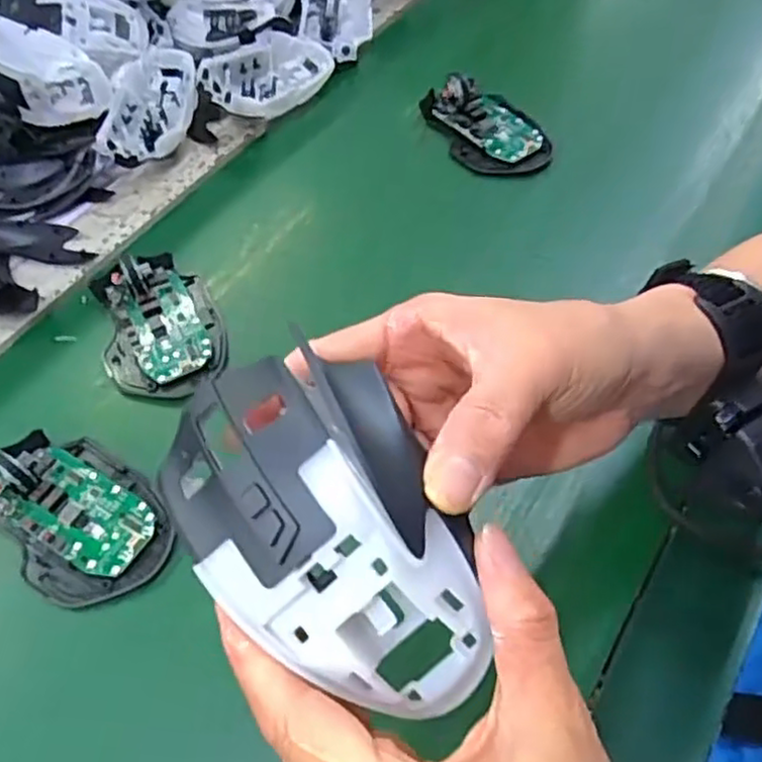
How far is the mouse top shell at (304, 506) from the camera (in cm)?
20.5
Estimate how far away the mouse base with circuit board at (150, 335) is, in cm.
44.9
